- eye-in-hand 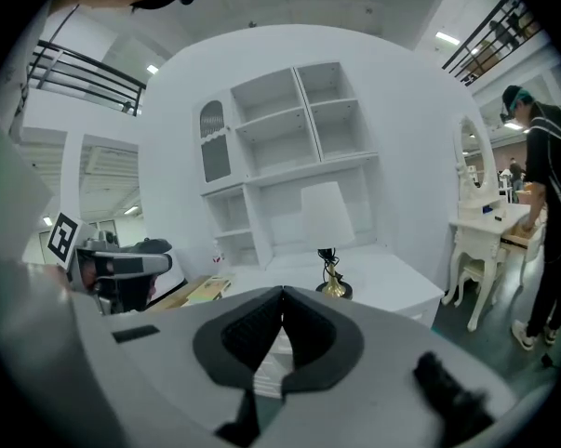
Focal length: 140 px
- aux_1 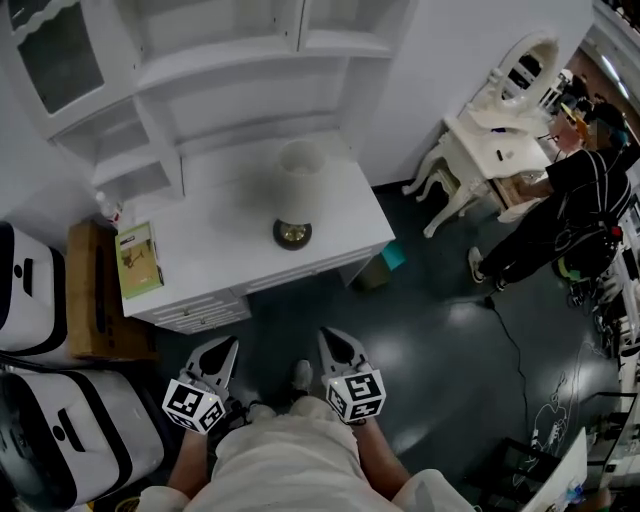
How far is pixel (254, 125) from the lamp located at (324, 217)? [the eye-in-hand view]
68.9 cm
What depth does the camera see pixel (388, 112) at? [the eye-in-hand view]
53.2 cm
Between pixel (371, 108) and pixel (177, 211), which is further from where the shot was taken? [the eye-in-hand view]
Pixel (177, 211)
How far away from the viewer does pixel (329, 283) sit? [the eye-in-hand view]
45.5 cm
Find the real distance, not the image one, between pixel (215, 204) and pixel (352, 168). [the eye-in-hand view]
93.0 cm
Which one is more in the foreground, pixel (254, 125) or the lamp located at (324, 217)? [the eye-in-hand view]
The lamp located at (324, 217)
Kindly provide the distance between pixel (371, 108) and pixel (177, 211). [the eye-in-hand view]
167.0 cm
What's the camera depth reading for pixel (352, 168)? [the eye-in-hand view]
81.7 cm
